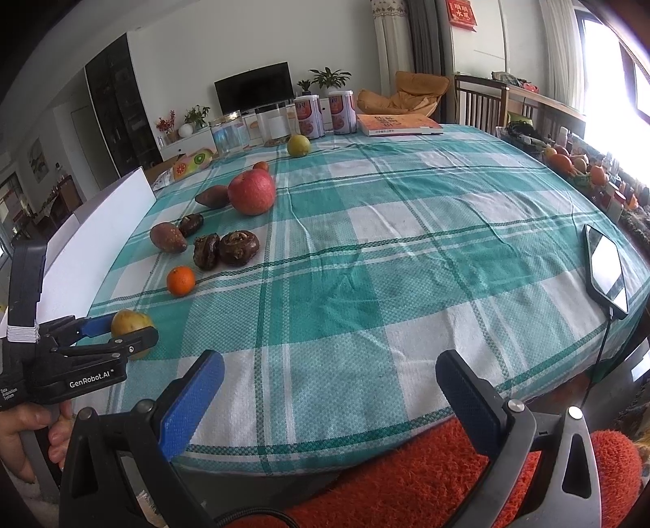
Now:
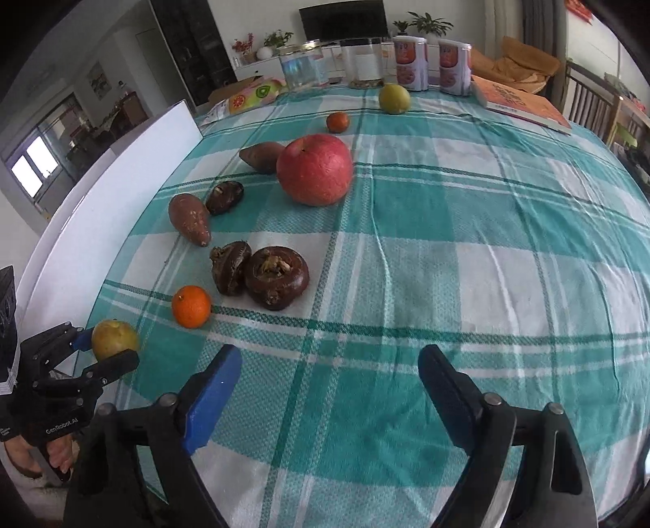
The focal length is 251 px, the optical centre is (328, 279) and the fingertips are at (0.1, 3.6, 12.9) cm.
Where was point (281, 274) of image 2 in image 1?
[242, 239]
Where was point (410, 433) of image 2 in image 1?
[345, 297]
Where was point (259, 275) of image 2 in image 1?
[229, 243]
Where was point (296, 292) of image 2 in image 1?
[252, 250]
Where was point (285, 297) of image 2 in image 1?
[246, 252]
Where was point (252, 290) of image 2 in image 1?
[225, 252]
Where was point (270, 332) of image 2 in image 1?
[239, 277]
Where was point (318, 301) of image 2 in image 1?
[267, 253]
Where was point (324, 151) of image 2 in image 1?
[257, 176]
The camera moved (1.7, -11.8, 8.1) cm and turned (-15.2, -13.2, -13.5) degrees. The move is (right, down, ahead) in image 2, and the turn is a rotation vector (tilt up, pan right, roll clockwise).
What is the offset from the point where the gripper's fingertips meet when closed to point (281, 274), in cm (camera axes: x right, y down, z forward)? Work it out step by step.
Same point in image 1: (242, 239)
Lens distortion: small
Corrected for the turn = (242, 239) rotated by (15.2, 13.2, 13.5) degrees = (318, 156)
Parallax in y = 156 - 274 = -118 px
Pixels from centre = 156 - 279 = -123 px
Depth = (focal length × move down - pixels from centre × move ahead) / parallax = (251 × (-11.8) - (-123) × 8.1) / (-118) = (-2961.8 - (-996.3)) / (-118) = -1965.5 / (-118) = 16.7 cm
Right of the camera = (x - centre x) × depth / focal length = (281 - 328) × 16.7 / 251 = -3.1 cm
Down from the camera = (y - centre y) × depth / focal length = (274 - 279) × 16.7 / 251 = -0.3 cm
From the fingertips = (right, down, depth) - fingertips = (-3.1, -0.3, 16.7) - (0.1, 3.6, 12.9) = (-3.2, -3.9, 3.8) cm
If I closed now, would that point be between the fingertips? no
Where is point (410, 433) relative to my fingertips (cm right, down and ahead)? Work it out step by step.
Same point in image 1: (345, 297)
Lens distortion: too large to triangulate
Depth by eye ≈ 11.7 cm
Right of the camera ≈ 4.6 cm
Down from the camera ≈ 8.7 cm
From the fingertips = (right, down, depth) - fingertips = (4.6, 8.7, 11.7) - (0.1, 3.6, 12.9) = (4.5, 5.1, -1.2) cm
If I closed now, would that point be between the fingertips? no
